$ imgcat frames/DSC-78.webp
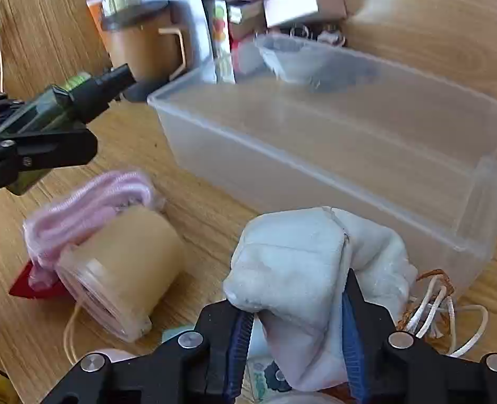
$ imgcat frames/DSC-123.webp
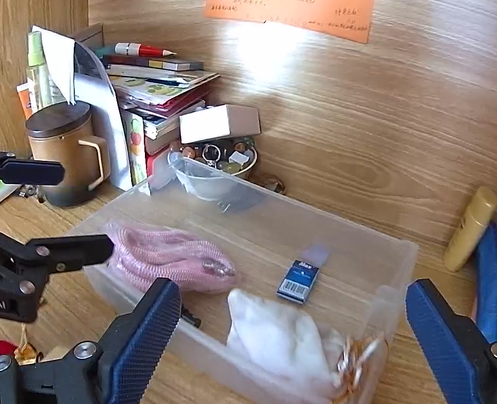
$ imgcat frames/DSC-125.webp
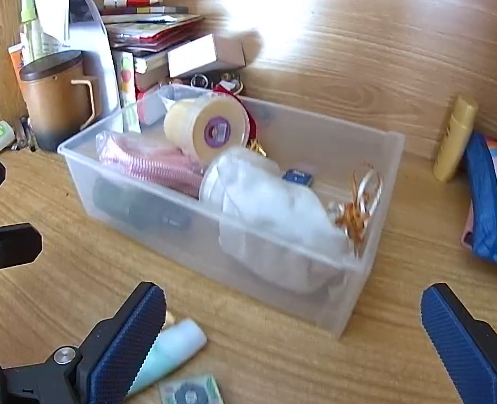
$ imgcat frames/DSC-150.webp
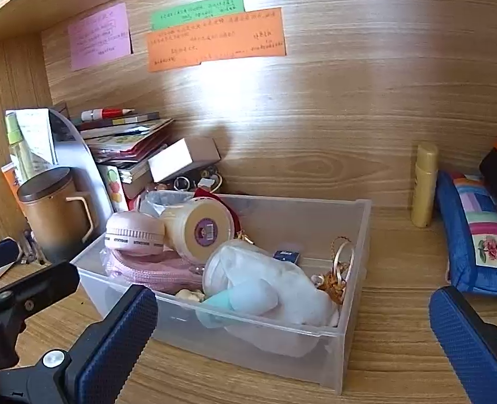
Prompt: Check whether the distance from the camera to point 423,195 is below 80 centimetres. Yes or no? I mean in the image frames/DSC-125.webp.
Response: Yes.

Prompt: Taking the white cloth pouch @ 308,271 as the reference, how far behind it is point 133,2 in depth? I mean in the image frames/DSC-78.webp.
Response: 27.3 centimetres.

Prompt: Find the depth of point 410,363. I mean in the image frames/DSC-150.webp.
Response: 21.1 centimetres.

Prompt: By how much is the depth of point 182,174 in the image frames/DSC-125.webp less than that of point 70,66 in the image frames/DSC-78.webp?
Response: 18.1 centimetres.

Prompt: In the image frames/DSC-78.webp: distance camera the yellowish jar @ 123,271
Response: 16.2 centimetres.

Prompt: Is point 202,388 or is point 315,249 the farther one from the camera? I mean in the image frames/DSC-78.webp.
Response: Point 315,249.

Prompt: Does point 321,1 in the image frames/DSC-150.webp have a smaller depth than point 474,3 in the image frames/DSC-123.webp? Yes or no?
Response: No.

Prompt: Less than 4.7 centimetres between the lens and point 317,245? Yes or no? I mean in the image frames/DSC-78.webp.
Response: No.

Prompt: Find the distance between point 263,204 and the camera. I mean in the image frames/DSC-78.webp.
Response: 23.2 centimetres.

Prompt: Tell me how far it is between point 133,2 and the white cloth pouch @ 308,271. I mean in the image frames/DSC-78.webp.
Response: 44.5 centimetres.

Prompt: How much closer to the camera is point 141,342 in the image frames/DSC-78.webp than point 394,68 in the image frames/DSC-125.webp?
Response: 14.2 centimetres.

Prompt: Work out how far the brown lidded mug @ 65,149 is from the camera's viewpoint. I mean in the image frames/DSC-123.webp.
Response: 33.6 centimetres.

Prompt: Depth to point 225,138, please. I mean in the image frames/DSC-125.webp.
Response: 29.1 centimetres.

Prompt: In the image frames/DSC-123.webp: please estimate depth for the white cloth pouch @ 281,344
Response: 16.5 centimetres.

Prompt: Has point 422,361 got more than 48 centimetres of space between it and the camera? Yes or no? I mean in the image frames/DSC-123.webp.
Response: No.

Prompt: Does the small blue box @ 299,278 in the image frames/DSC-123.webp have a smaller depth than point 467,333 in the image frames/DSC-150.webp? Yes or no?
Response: No.

